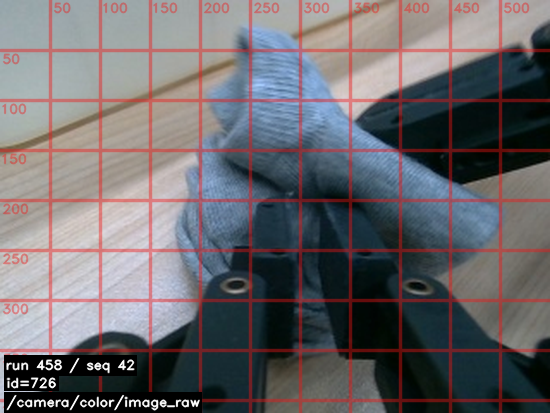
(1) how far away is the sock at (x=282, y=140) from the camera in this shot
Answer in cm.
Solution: 8.2 cm
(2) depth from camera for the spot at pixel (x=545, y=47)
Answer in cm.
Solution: 8.2 cm
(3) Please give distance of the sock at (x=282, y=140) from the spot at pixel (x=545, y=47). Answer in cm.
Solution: 6.1 cm
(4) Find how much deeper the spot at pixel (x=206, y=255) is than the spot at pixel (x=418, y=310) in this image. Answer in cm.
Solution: 3.8 cm
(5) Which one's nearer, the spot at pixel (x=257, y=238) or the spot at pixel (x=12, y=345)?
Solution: the spot at pixel (x=257, y=238)
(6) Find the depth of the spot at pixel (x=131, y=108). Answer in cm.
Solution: 16.4 cm
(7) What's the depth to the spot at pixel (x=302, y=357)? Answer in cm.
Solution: 9.9 cm
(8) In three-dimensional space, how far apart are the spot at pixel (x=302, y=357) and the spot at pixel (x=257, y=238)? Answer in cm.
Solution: 4.1 cm
